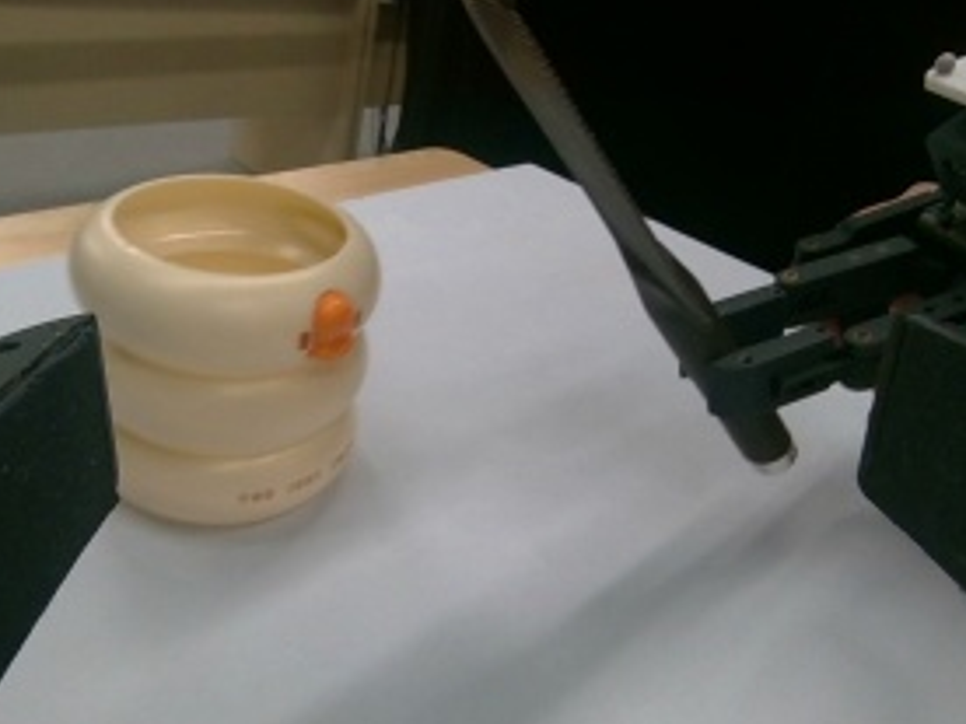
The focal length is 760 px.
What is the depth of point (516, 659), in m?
0.247
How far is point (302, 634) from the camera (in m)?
0.243
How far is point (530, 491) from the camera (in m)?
0.316
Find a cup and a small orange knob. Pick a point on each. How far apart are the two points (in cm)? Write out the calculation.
Cup: at (222, 368), depth ≈ 23.1 cm
Small orange knob: at (330, 323), depth ≈ 23.4 cm
Difference in the image plane ≈ 3.5 cm
Depth difference = 23.4 - 23.1 = 0.3 cm
Distance = √(difference in the image plane² + depth difference²) = √(3.5² + 0.3²) = 3.5 cm
